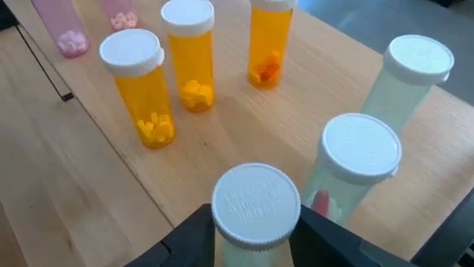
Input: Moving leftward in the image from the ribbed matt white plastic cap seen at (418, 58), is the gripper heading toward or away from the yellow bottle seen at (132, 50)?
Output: toward
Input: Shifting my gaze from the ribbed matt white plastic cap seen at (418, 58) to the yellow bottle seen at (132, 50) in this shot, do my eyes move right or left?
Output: left
